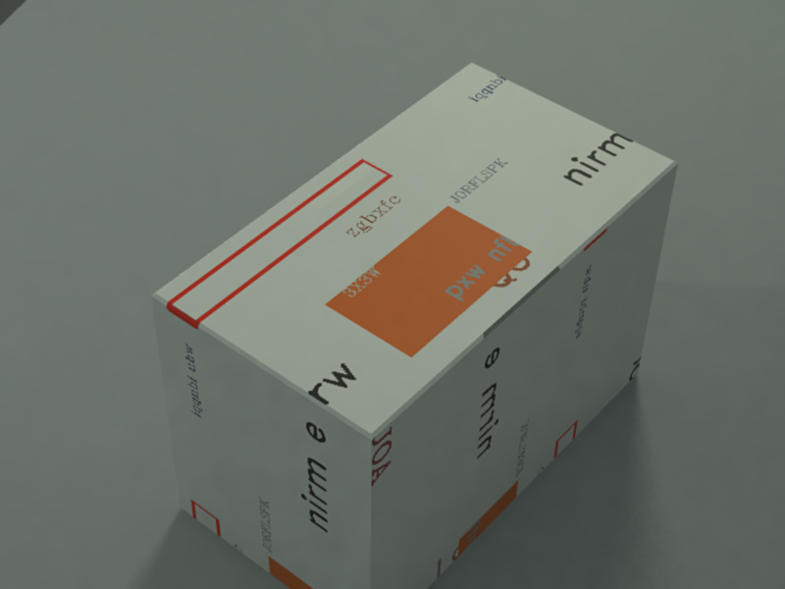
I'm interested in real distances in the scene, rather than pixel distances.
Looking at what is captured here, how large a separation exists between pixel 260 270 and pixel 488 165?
0.069 m

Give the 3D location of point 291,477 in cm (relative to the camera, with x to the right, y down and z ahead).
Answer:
(-2.4, 4.3, 35.2)

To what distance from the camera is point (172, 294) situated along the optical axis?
348mm

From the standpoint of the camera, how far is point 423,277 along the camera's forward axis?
13.93 inches

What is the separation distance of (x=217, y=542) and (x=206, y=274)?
0.275 ft

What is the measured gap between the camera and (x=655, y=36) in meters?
0.570

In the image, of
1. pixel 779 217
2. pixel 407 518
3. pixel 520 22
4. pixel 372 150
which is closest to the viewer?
pixel 407 518

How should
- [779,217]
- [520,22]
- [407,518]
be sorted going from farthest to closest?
[520,22]
[779,217]
[407,518]

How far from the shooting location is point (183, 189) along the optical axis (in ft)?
1.645

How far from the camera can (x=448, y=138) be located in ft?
1.285

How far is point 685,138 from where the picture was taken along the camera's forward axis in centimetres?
52.5

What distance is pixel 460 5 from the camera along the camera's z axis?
0.583 meters

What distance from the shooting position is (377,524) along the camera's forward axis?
0.342m

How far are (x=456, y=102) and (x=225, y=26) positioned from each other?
0.193m

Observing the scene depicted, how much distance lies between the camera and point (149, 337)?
0.452 meters

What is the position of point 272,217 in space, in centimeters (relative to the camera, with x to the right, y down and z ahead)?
(-3.0, -1.9, 36.8)

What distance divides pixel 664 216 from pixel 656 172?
0.062 ft

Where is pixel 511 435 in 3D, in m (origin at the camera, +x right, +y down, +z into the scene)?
(0.031, 0.036, 0.384)

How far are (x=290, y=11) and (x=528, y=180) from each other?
227 millimetres

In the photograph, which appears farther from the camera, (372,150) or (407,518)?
(372,150)

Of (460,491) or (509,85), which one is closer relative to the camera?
(460,491)

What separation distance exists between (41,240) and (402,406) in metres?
0.200
